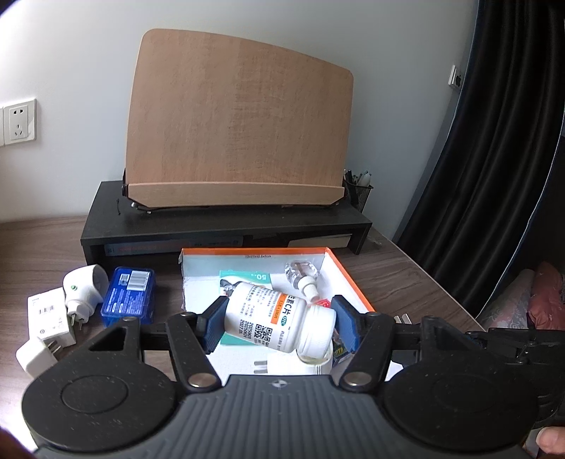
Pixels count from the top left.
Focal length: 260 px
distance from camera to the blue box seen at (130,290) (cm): 28.1
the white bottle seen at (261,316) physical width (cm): 2.9
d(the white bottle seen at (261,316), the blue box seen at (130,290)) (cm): 23.5
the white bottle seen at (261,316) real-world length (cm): 5.5
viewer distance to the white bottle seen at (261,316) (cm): 12.6
